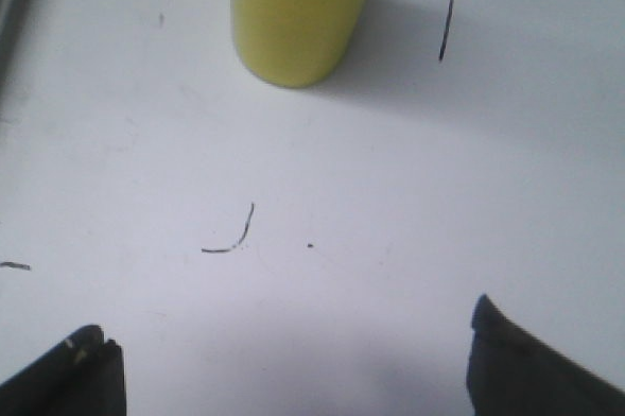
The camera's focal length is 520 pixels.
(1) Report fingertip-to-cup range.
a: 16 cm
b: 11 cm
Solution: a
